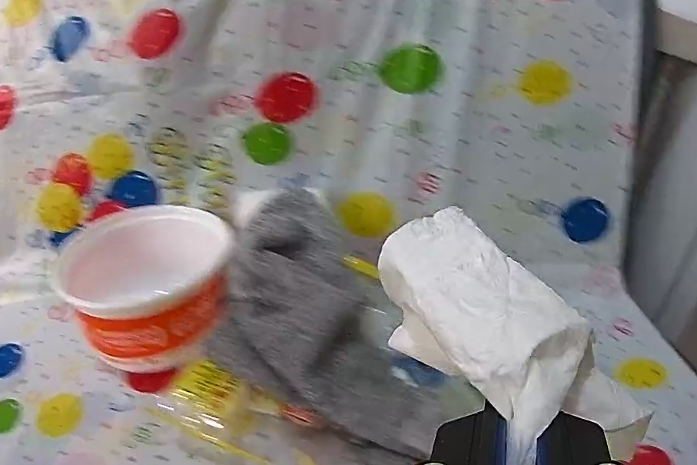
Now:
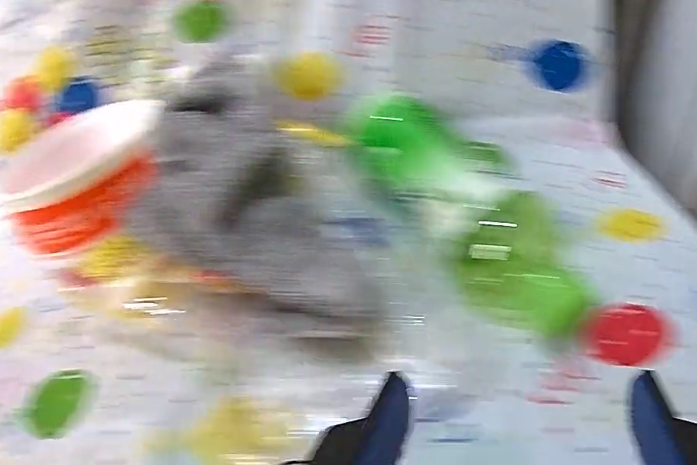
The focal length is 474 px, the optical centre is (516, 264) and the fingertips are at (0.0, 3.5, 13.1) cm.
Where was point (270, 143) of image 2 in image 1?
[353, 296]
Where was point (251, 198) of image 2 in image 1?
[336, 345]
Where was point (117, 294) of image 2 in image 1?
[196, 409]
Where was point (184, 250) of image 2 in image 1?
[273, 386]
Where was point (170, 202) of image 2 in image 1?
[262, 342]
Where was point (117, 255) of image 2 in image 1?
[200, 377]
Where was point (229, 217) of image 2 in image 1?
[318, 362]
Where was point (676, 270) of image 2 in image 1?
[678, 415]
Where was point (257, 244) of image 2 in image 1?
[343, 389]
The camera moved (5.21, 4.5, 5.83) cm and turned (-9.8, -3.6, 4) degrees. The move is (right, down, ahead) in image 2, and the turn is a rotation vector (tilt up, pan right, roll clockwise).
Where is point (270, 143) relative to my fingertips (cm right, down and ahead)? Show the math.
Same point in image 1: (353, 296)
Lens distortion: too large to triangulate
Depth by eye ≈ 24.2 cm
Right of the camera ≈ -14.2 cm
Down from the camera ≈ -7.0 cm
Offset = (right, down, depth) − fingertips = (-14.2, -7.0, 24.2) − (0.0, 3.5, 13.1) = (-14.2, -10.5, 11.1) cm
Would closing now pinch that exact spot? no
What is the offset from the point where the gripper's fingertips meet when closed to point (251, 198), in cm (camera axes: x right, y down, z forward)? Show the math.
Same point in image 1: (336, 345)
Lens distortion: too large to triangulate
Depth by eye ≈ 22.7 cm
Right of the camera ≈ -14.4 cm
Down from the camera ≈ -3.6 cm
Offset = (right, down, depth) − fingertips = (-14.4, -3.6, 22.7) − (0.0, 3.5, 13.1) = (-14.4, -7.1, 9.6) cm
Would closing now pinch that exact spot? no
